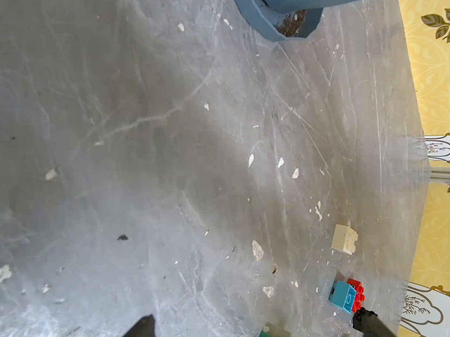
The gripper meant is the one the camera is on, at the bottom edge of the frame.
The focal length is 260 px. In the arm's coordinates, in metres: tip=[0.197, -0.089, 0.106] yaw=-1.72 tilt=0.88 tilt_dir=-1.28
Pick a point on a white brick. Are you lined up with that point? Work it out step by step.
White brick: pixel (344, 238)
Spot straight below the gripper: (139, 257)
Offset right in the image: about 0.265 m
Offset up in the image: about -0.049 m, ignoring height (the point only appears above the landing spot because of the viewpoint)
Image right, in the arm's axes = (cos(yaw), sin(yaw)) = (cos(-1.72), sin(-1.72)) = (-0.149, -0.989)
Image up, in the arm's axes = (-sin(yaw), cos(yaw)) = (0.989, -0.149)
Move = offset right * image right + offset up * image up = 0.265 * (-0.149, -0.989) + (-0.049) * (0.989, -0.149) = (-0.088, -0.255) m
Goal = tip + move = (0.197, -0.089) + (-0.088, -0.255) = (0.109, -0.344) m
Distance to move = sqrt((-0.088)^2 + (-0.255)^2) = 0.270 m
Lined up (within 0.02 m)? 0.270 >= 0.02, so no
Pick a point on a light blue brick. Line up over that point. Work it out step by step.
Light blue brick: pixel (343, 294)
Spot straight below the gripper: (139, 257)
Offset right in the image: about 0.266 m
Offset up in the image: about -0.125 m
Image right, in the arm's axes = (cos(yaw), sin(yaw)) = (cos(-1.72), sin(-1.72)) = (-0.149, -0.989)
Image up, in the arm's axes = (-sin(yaw), cos(yaw)) = (0.989, -0.149)
Move = offset right * image right + offset up * image up = 0.266 * (-0.149, -0.989) + (-0.125) * (0.989, -0.149) = (-0.163, -0.244) m
Goal = tip + move = (0.197, -0.089) + (-0.163, -0.244) = (0.034, -0.333) m
Distance to move = sqrt((-0.163)^2 + (-0.244)^2) = 0.293 m
Lined up before moving (within 0.02 m)? 0.293 >= 0.02, so no
